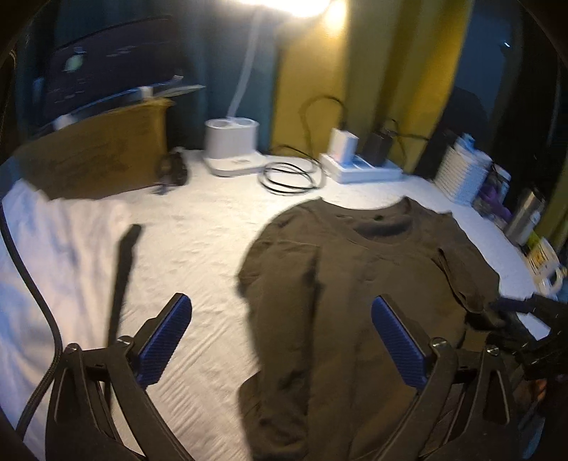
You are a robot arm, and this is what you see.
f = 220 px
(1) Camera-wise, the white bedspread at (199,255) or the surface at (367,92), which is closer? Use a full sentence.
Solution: Measured from the camera, the closer of the white bedspread at (199,255) and the surface at (367,92) is the white bedspread at (199,255).
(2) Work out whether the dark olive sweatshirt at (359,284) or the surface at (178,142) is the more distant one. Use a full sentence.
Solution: As for the dark olive sweatshirt at (359,284) and the surface at (178,142), the farther away is the surface at (178,142).
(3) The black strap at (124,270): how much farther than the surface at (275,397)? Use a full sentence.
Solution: The front-to-back separation from the surface at (275,397) back to the black strap at (124,270) is 0.066 m.
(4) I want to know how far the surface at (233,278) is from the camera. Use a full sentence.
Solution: From the look of it, the surface at (233,278) is 0.203 m from the camera.
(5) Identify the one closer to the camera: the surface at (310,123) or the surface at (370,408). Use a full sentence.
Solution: Weighing the surface at (310,123) against the surface at (370,408) for camera distance, the nearer is the surface at (370,408).
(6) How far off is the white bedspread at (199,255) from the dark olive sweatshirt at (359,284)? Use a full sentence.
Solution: Measured point to point, the dark olive sweatshirt at (359,284) and the white bedspread at (199,255) are 0.168 m apart.
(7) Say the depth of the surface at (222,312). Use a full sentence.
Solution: The camera's distance to the surface at (222,312) comes out to 0.176 m.
